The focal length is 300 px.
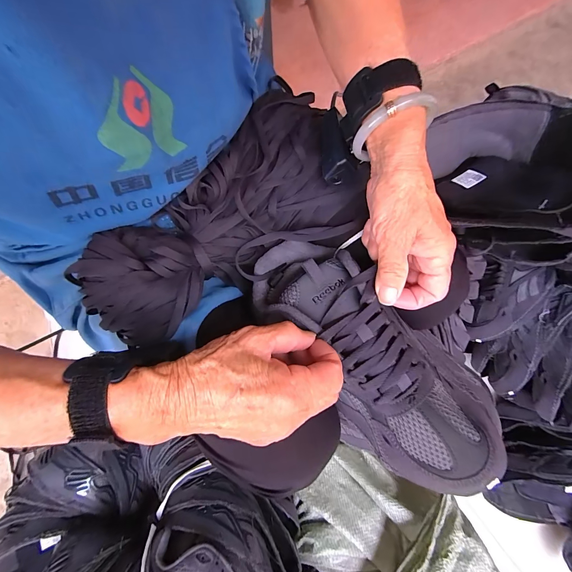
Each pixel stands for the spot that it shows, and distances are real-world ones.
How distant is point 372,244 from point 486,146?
0.246 m

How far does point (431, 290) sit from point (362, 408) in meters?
0.113

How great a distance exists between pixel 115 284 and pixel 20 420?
0.109m

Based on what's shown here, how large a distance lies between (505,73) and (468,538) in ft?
4.020

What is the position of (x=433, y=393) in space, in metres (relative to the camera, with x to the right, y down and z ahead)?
(0.112, 0.082, 0.228)

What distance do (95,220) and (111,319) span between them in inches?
3.32

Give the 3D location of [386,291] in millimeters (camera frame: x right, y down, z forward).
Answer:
(80, 4, 238)

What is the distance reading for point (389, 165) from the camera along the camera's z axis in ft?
0.700

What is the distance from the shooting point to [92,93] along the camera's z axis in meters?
0.167

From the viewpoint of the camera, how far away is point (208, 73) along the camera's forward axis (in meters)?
0.235

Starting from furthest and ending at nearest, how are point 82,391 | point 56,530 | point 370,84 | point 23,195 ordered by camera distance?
point 56,530 → point 370,84 → point 23,195 → point 82,391

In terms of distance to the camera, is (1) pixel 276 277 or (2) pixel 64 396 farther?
(1) pixel 276 277

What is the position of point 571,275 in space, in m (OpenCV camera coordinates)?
(0.606, -0.023, 0.634)

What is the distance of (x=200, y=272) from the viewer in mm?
272

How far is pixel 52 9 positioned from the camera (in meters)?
0.138

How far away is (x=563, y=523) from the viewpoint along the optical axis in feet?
1.881

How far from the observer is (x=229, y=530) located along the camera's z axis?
0.409 m

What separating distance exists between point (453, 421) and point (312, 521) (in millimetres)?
408

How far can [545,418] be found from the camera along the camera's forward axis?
53.8cm

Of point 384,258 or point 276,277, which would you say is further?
point 276,277

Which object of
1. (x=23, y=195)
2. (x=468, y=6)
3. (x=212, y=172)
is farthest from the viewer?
(x=468, y=6)

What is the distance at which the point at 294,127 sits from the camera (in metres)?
0.301

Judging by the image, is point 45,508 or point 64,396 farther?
point 45,508
